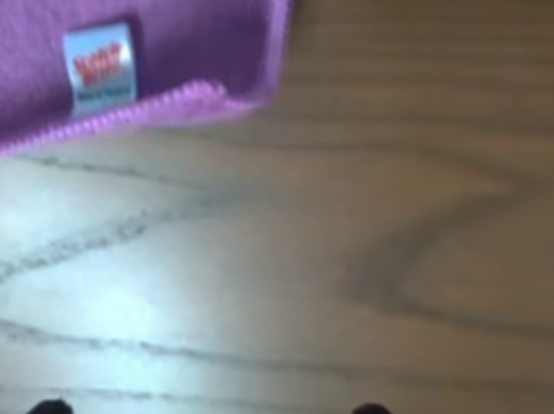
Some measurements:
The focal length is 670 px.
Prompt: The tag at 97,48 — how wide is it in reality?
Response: Approximately 0.8 in.

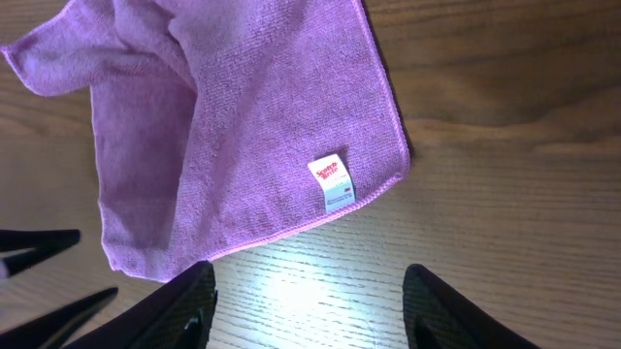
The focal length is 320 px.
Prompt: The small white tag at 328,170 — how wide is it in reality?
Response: Approximately 0.8 in.

